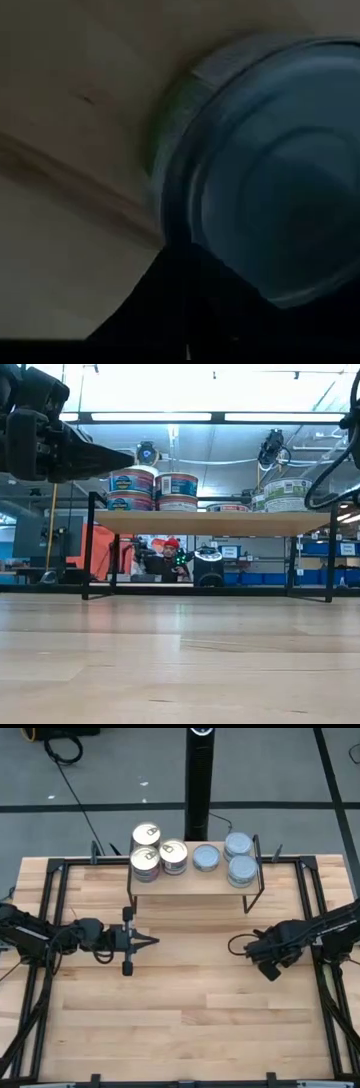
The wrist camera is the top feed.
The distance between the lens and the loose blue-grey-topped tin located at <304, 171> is 11.1cm.
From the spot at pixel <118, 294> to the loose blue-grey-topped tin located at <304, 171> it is 8.0cm.
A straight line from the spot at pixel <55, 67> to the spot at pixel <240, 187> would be 6.1cm long.
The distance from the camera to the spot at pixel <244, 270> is 11.4cm.
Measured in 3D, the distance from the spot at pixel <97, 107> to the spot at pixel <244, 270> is 6.4cm.
